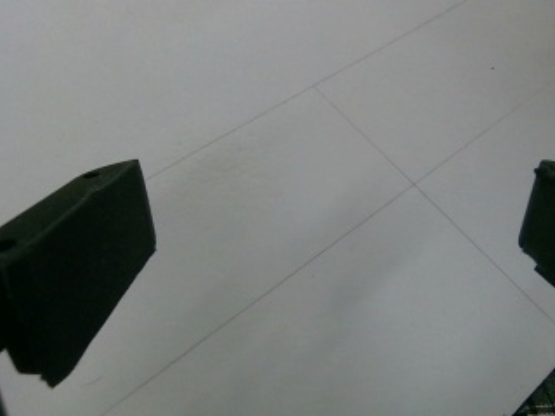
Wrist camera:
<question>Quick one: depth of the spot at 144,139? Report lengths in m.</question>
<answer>0.231 m.</answer>
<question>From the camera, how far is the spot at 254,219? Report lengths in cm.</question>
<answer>20.3 cm.</answer>
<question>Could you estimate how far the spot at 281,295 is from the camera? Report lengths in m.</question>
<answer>0.184 m.</answer>
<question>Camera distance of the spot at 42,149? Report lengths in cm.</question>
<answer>23.1 cm.</answer>
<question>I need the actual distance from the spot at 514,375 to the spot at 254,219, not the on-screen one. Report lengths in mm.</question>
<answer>145 mm.</answer>
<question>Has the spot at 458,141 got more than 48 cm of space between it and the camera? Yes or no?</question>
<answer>No.</answer>
